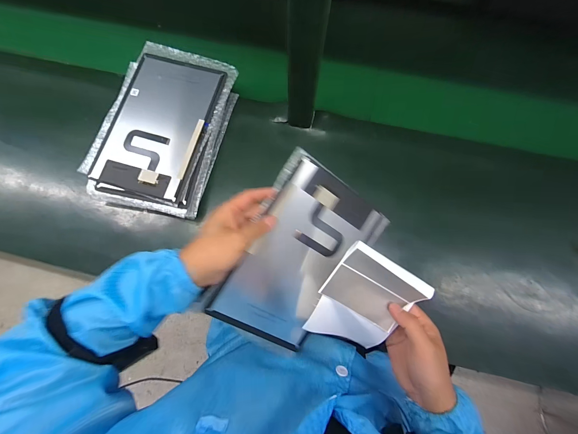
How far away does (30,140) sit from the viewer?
518mm

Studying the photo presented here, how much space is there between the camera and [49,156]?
0.506m

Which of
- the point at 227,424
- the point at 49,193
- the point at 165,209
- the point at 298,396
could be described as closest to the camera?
the point at 227,424

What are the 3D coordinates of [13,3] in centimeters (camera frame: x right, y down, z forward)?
(-102.4, -79.3, 95.4)

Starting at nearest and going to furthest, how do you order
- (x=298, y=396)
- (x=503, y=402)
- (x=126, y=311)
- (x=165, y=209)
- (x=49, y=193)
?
1. (x=126, y=311)
2. (x=298, y=396)
3. (x=165, y=209)
4. (x=49, y=193)
5. (x=503, y=402)

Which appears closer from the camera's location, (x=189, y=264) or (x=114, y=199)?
(x=189, y=264)

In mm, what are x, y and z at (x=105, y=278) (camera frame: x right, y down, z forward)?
(-207, 69, 291)

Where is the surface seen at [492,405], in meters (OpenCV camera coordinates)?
(0.714, 0.660, 0.901)

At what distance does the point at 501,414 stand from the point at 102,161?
1.373 meters

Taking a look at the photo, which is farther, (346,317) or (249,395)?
(346,317)

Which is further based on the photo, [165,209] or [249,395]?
[165,209]

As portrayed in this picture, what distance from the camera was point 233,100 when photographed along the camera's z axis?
521mm

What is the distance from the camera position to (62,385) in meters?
0.246

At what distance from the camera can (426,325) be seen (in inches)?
13.16

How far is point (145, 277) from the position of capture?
279 millimetres

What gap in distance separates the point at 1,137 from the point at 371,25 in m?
0.796

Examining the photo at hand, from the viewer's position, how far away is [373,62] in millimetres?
559

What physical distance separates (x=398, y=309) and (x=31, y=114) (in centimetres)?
79.2

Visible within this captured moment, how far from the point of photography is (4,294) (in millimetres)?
1178

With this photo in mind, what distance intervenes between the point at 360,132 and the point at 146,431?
0.526m

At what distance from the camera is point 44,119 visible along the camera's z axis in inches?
21.40

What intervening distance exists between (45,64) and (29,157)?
0.225 meters

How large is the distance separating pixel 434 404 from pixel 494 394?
902mm
